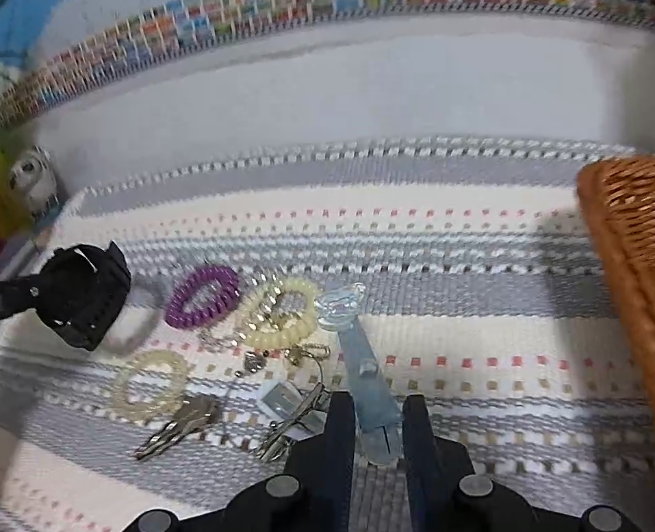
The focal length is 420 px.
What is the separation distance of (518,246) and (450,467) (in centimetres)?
20.0

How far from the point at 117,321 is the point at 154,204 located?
5.67 inches

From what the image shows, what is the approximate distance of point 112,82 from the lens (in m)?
0.384

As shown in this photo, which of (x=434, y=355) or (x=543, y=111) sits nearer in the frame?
(x=434, y=355)

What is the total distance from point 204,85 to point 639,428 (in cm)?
42.5

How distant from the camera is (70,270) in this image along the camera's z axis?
221mm

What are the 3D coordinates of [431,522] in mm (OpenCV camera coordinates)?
(18, 48, 66)

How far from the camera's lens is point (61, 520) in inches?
6.80

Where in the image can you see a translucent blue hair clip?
(363, 363)

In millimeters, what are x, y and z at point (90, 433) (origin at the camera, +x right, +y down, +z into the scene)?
(-150, 98, 215)

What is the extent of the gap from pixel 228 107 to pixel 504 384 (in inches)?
13.35

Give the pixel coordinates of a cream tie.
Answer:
(281,312)

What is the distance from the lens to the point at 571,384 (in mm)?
171

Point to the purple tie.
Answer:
(202, 296)

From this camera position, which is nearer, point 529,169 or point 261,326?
point 261,326

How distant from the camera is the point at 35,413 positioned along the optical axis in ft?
0.778

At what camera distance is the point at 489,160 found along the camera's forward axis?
1.017 ft

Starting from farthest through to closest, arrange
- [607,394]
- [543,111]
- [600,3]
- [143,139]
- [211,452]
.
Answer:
1. [143,139]
2. [543,111]
3. [600,3]
4. [211,452]
5. [607,394]

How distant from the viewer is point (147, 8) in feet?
1.045

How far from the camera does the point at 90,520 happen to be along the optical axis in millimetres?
171
